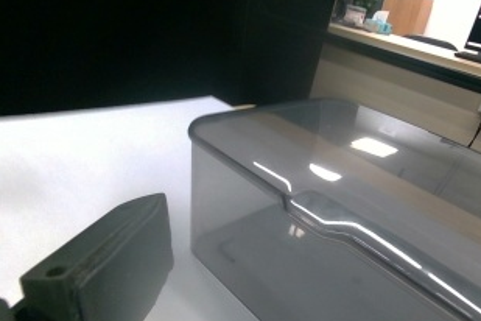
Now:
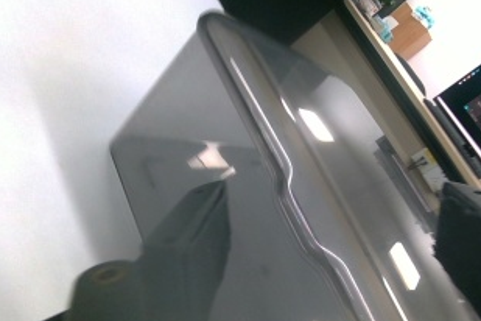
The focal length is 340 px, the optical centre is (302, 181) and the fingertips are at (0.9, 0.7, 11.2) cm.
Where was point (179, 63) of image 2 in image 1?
[196, 166]
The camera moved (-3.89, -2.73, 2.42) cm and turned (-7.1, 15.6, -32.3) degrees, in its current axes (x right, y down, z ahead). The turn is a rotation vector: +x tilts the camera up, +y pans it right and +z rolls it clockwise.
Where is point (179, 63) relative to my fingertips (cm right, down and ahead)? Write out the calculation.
In image 1: (196, 166)
Lens distortion: small
Corrected for the turn = (196, 166) rotated by (7.1, -15.6, 32.3) degrees = (125, 29)
Disparity in x = 125 - 179 = -54 px
Pixels from centre = 125 - 302 = -177 px
Depth = (focal length · move right - pixels from centre · move ahead) / disparity = (340 · (-3.89) - (-177) · 2.42) / (-54) = (-1322.6 - (-428.34)) / (-54) = -894.26 / (-54) = 16.6 cm
Right of the camera = (x - centre x) · depth / focal length = (179 - 302) · 16.6 / 340 = -6.0 cm
Down from the camera = (y - centre y) · depth / focal length = (63 - 181) · 16.6 / 340 = -5.8 cm
Offset = (right, down, depth) - fingertips = (-6.0, -5.8, 16.6) - (0.9, 0.7, 11.2) = (-6.9, -6.5, 5.4) cm
Between the fingers? no
